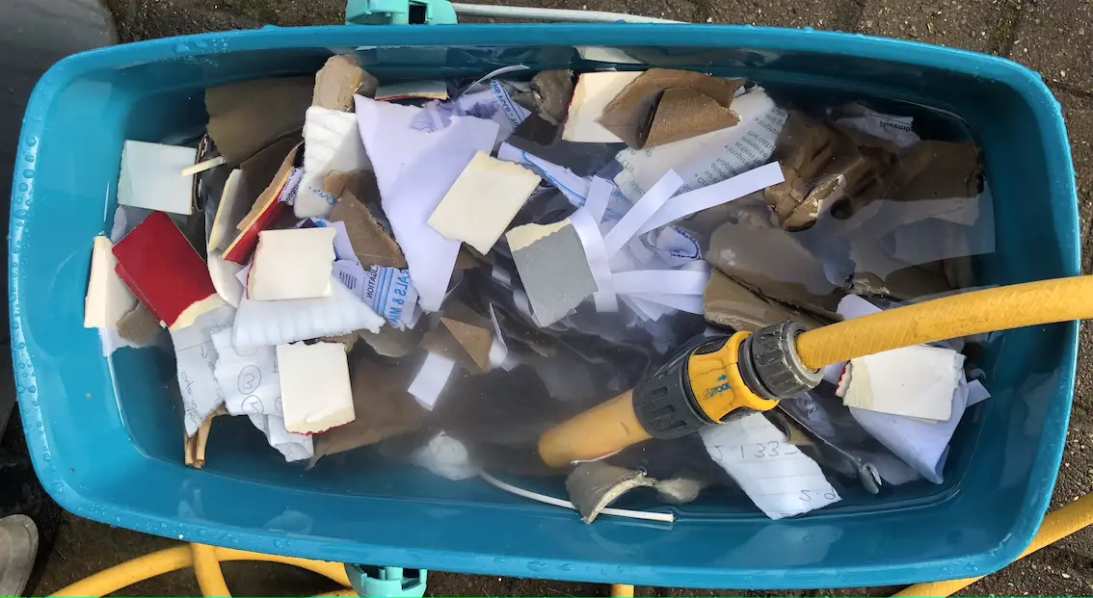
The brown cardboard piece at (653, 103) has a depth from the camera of 47.3 centimetres.
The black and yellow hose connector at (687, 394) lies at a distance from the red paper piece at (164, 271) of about 30.0 centimetres.
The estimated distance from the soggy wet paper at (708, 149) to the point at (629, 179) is 4.7 centimetres.
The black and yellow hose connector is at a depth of 44.8 centimetres.
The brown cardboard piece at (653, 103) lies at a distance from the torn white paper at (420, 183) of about 13.7 centimetres.
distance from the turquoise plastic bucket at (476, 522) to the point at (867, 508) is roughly 22.1 centimetres
